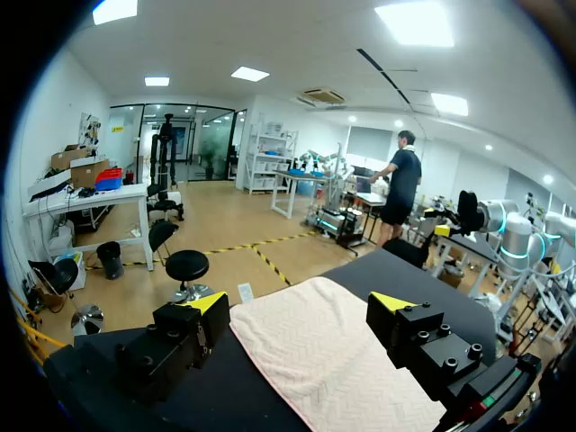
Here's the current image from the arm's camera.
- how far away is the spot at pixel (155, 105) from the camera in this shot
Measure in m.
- 2.49 m
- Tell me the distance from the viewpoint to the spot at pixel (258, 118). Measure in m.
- 3.26 m
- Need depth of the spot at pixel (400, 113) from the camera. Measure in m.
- 2.56 m
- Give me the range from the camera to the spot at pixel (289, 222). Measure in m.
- 2.80 m
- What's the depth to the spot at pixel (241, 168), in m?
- 3.71 m
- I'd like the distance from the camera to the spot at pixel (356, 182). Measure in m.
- 2.21 m
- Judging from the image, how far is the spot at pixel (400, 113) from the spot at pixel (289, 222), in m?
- 2.73 m
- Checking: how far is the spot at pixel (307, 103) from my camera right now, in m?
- 3.28 m
